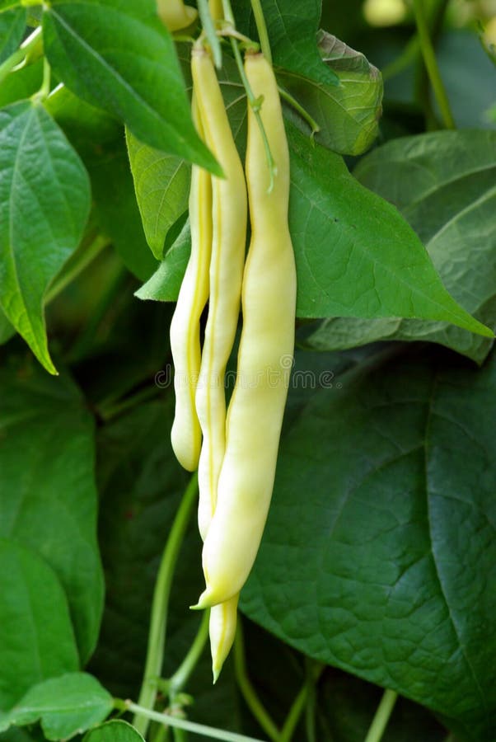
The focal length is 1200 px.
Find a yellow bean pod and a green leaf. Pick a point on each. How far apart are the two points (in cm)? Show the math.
Yellow bean pod: pixel (255, 354), depth: about 27.7 cm
Green leaf: pixel (442, 225), depth: about 36.4 cm
Gap in the image plane: about 7.0 cm
Depth gap = 36.4 - 27.7 = 8.7 cm
Total distance = sqrt(gap in the image plane^2 + depth gap^2) = sqrt(7.0^2 + 8.7^2) = 11.2 cm
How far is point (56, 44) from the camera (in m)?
0.266
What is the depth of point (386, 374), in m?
0.371
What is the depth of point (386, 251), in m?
0.289
